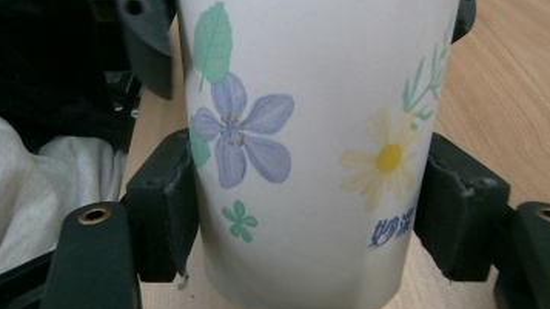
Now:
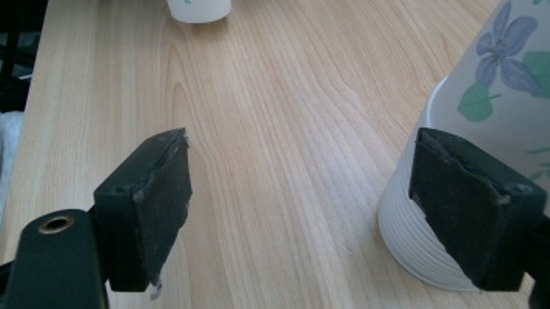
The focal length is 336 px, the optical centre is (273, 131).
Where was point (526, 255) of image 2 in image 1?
on the gripper
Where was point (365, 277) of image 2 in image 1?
out of view
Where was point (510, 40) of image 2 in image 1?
moved
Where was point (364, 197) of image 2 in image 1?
hidden
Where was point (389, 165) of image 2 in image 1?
hidden
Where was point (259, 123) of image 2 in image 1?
hidden
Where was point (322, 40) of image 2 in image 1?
hidden
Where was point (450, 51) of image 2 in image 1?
out of view
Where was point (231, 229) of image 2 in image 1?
hidden
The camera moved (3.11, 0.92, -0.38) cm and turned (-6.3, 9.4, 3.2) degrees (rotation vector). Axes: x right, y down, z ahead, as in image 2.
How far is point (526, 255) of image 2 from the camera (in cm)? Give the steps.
Match in image 1: it moves with the camera, so can't triangulate
Depth ≈ 6.7 cm
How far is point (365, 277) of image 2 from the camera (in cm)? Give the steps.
Match in image 1: out of view, so can't triangulate
Depth ≈ 18.1 cm
